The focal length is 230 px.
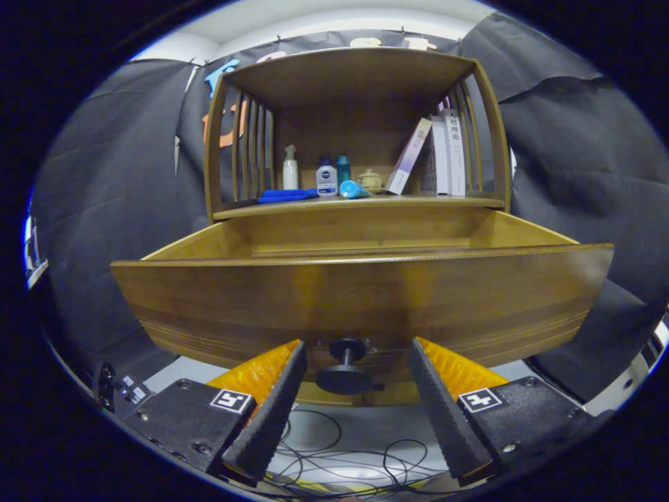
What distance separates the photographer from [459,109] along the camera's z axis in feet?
1.31

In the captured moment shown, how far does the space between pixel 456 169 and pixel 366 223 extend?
285 millimetres

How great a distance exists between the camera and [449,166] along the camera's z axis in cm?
47.1

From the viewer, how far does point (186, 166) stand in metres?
0.96

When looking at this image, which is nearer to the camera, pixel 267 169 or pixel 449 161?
pixel 449 161

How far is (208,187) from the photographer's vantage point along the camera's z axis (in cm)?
37.5

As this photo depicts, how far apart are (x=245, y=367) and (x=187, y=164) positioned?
1.30 meters

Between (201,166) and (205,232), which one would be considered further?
(201,166)

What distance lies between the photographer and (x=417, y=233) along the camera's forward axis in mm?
417

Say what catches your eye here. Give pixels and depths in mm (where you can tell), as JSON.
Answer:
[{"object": "wooden cabinet drawer", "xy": [362, 296]}, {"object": "lidded jar", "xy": [369, 179], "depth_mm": 594}, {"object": "small white-and-blue bottle", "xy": [326, 177], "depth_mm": 636}, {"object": "white spray bottle", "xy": [290, 169], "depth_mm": 637}, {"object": "slatted wooden shelf", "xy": [355, 77]}]

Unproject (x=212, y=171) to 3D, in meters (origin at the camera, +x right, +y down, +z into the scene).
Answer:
(-0.244, -0.179, 0.377)

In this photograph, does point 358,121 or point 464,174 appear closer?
point 464,174

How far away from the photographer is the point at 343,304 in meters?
0.14

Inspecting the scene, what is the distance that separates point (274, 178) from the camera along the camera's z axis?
0.68 metres

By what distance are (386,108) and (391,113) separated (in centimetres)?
2.6

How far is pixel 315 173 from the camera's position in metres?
0.68

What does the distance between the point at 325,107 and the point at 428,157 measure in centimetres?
38.4

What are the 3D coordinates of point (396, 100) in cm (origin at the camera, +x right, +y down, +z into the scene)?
(17.6, -55.3, 55.0)
